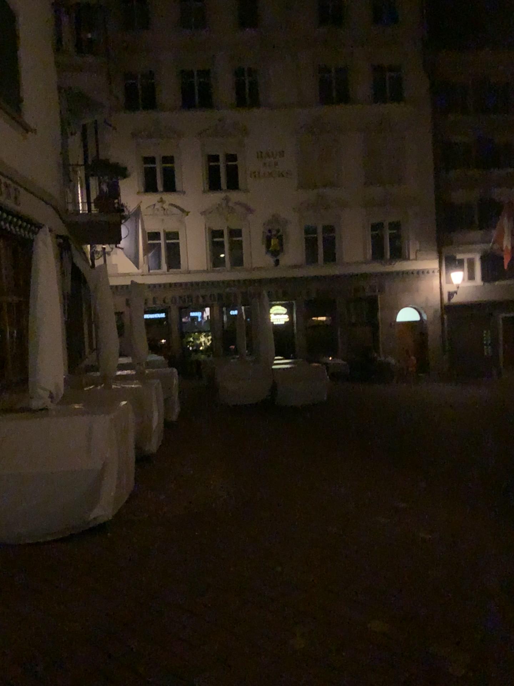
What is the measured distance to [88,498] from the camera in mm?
4234

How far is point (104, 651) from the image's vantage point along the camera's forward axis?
2.78 m

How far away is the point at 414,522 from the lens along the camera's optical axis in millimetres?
4664

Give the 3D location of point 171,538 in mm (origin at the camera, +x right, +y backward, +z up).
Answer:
(-631, -4250, -1516)

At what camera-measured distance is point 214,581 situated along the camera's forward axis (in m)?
3.54

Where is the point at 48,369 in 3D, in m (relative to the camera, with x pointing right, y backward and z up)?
(-1.71, -4.70, -0.28)

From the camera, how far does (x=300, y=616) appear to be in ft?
10.3

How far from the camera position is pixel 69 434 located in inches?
167

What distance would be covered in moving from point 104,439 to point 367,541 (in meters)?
2.11

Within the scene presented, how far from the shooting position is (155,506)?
16.4 feet

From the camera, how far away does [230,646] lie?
9.28 ft

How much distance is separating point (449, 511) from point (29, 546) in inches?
134

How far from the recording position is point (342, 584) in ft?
11.6

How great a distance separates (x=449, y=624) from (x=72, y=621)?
2.04 m

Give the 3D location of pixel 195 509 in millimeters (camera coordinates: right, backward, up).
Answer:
(-525, -4938, -1505)
